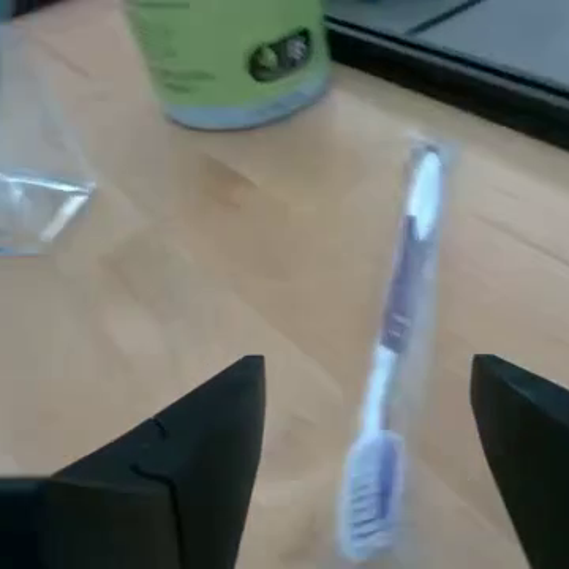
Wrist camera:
> Which way and how far, horizontally and vertically, to line the fingers up with the green wipes canister (cm)? Tell me briefly.
I'd say 5.1 centimetres to the left and 7.4 centimetres up.
> What's the approach distance from the fingertips to the green wipes canister (cm)? Tell me briefly.
17.5 centimetres ahead.
